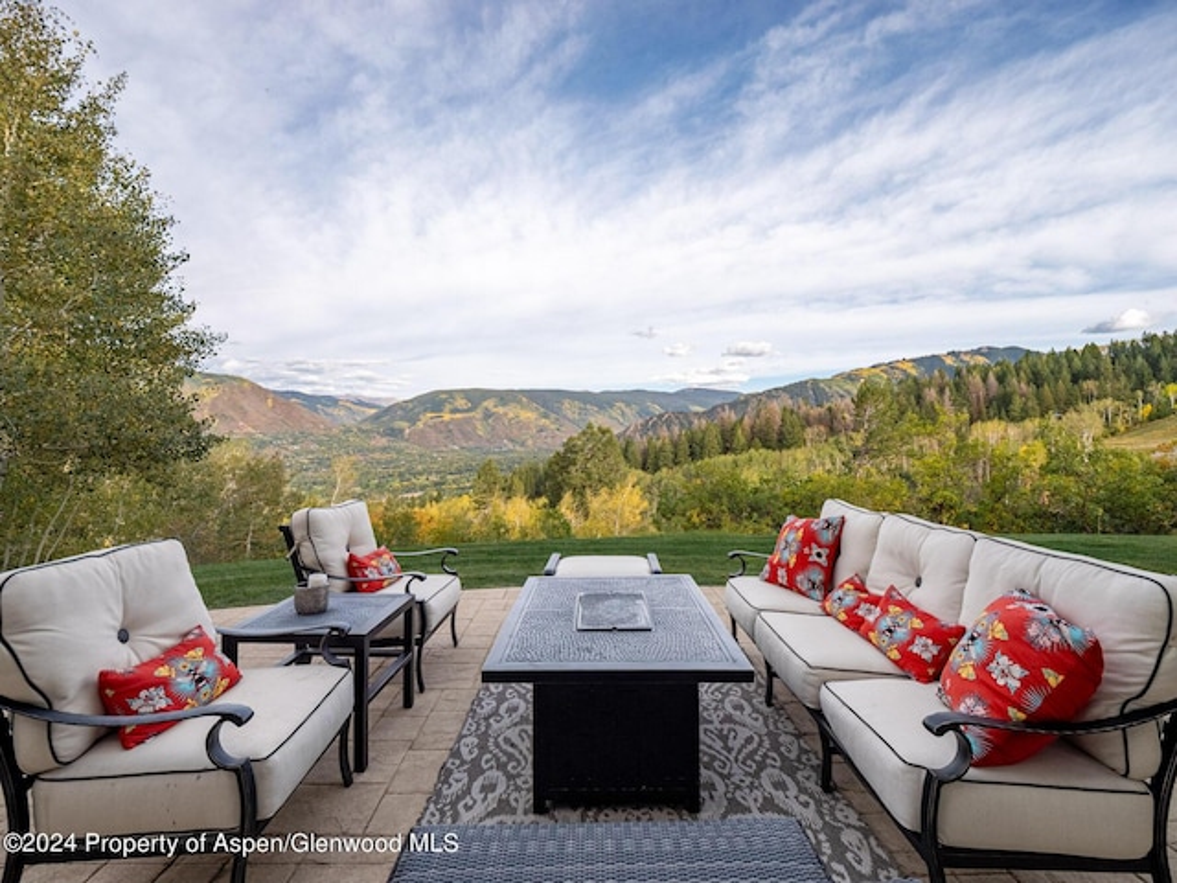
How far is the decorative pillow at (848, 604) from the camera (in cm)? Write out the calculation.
Edge pixels: (831, 590), (871, 622)
Actual span ≈ 24.8 cm
Span in pixels = √((871 − 831)² + (622 − 590)²) = 51 px
Focal length ≈ 560 px
Depth = focal length × actual span / span in pixels = 560 × 24.8 / 51 = 272.3 cm
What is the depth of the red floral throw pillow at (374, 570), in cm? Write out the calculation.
Edge pixels: (346, 570), (401, 570)
Actual span ≈ 32.3 cm
Span in pixels = 401 − 346 = 55 px
Depth = focal length × actual span / span in pixels = 560 × 32.3 / 55 = 328.9 cm
